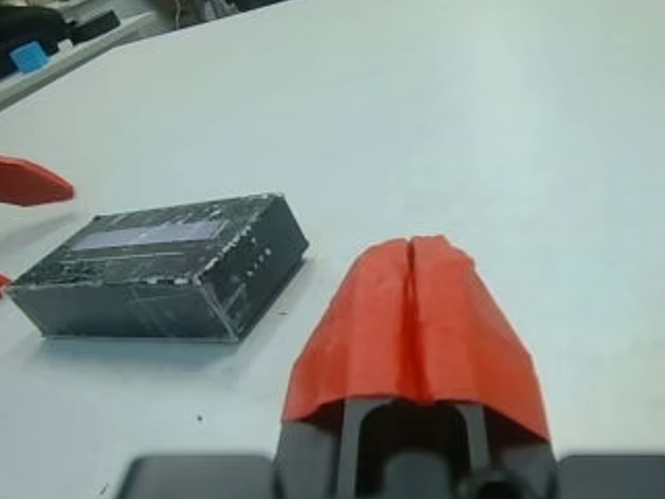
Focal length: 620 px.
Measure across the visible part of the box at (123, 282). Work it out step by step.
True size ≈ 12.0 cm
Endpoints: (9, 297), (299, 261)
Apparent size = sqrt((299 - 9)^2 + (297 - 261)^2) = 292 px
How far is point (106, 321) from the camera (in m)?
0.235
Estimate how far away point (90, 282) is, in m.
0.225
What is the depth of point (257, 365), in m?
0.199
